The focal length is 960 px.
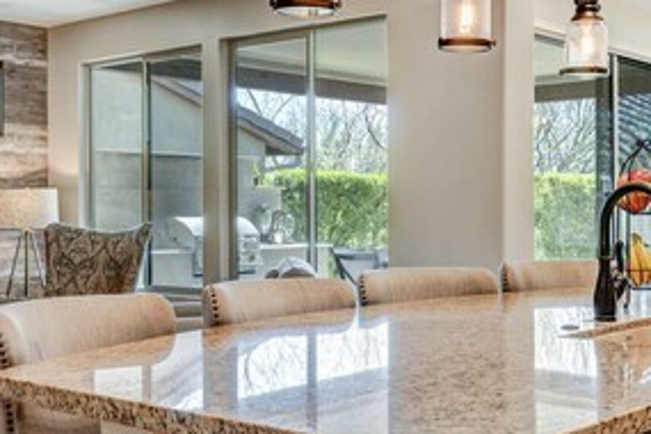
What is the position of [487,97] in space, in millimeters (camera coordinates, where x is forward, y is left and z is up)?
(4822, -825, 608)

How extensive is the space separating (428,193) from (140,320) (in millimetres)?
3106

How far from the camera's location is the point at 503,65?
477 centimetres

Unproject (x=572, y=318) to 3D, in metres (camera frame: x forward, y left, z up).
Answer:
(2.41, -0.63, -0.26)

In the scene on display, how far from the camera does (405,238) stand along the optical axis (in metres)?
5.25

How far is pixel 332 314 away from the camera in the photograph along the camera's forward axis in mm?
2516

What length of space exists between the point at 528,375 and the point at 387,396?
0.31 meters

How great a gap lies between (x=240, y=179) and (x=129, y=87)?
144 centimetres

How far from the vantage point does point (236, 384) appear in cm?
152

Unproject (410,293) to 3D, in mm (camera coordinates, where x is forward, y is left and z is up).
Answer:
(3009, -267, -239)

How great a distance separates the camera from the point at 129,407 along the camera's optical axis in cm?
141

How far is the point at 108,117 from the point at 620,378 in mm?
6242

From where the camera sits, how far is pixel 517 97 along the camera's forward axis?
4851mm

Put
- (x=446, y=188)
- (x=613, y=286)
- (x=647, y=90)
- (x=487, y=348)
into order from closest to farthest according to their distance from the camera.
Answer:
1. (x=487, y=348)
2. (x=613, y=286)
3. (x=446, y=188)
4. (x=647, y=90)

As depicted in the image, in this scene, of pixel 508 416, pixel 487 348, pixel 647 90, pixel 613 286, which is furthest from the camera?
pixel 647 90

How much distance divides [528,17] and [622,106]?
1950mm

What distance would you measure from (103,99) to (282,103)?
190cm

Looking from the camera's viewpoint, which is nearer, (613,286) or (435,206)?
(613,286)

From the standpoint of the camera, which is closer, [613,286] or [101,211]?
[613,286]

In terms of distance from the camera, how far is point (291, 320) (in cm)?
238

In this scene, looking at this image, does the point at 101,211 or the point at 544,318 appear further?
the point at 101,211

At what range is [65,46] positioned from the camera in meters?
7.53

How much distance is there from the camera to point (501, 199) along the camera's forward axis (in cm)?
478
